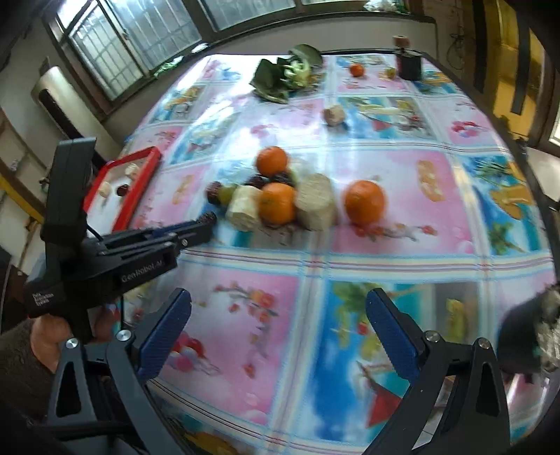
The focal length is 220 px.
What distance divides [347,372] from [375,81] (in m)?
0.433

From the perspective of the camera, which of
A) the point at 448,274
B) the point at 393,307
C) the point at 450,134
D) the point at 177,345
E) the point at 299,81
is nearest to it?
the point at 393,307

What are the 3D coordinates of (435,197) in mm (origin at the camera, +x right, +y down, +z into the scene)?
(144, -30, 156)

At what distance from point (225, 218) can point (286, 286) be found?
0.100 meters

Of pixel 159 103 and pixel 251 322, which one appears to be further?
pixel 159 103

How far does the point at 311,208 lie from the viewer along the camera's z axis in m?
0.161

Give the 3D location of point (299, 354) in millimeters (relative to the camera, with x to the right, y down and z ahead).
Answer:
(15, 87, 133)

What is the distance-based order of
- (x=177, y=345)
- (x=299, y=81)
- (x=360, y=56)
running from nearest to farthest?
(x=177, y=345), (x=299, y=81), (x=360, y=56)

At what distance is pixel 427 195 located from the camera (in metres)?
0.160

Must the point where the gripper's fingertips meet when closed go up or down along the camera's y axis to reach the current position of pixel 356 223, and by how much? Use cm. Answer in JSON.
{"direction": "up", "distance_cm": 4.2}

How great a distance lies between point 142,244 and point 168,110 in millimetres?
448

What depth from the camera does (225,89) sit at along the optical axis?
0.425 metres

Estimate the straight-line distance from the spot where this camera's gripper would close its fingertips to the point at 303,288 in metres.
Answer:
0.035

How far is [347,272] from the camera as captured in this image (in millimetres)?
154

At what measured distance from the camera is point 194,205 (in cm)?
24.8

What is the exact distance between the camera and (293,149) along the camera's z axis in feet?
0.805

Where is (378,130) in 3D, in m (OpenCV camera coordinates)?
(0.123, -0.123, 0.223)

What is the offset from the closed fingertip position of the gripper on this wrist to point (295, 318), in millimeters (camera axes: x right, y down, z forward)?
(12, 28, 19)

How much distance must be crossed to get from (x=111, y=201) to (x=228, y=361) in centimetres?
39.1

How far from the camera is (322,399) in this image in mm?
110

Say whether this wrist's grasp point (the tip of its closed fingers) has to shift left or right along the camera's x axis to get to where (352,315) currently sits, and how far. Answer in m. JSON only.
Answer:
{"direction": "right", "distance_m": 0.052}

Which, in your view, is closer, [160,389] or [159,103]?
[160,389]

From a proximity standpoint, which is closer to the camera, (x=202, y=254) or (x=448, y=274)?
(x=448, y=274)

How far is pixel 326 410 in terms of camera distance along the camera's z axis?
0.104m

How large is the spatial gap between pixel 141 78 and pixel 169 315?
6.637 ft

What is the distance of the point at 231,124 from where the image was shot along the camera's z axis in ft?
1.094

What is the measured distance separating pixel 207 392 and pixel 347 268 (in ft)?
0.502
